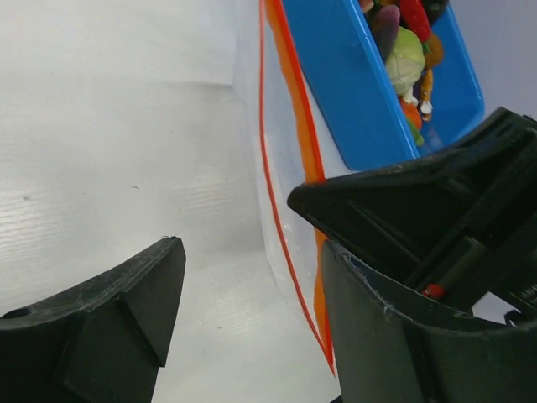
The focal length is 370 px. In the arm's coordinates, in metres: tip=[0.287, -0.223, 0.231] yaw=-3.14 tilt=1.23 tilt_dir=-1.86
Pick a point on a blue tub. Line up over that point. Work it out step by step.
Blue tub: at (337, 54)
Where the gripper would land: (100, 269)
Gap right in the image ≈ 0.237 m
Gap up in the image ≈ 0.280 m
Image right, in the arm's axes = (cos(yaw), sin(yaw)) = (cos(-3.14), sin(-3.14)) = (-1.000, -0.002)
Image up, in the arm's axes = (-sin(yaw), cos(yaw)) = (0.002, -1.000)
Move = gap right · image right + gap up · image up = 0.237 · (-1.000, -0.002) + 0.280 · (0.002, -1.000) = (-0.236, -0.280) m
New position = tip + move = (0.287, -0.223) + (-0.236, -0.280) = (0.051, -0.503) m
Length of the move = √((-0.236)² + (-0.280)²) = 0.366 m
Lined up before the move (within 0.02 m)? 0.366 ≥ 0.02, so no
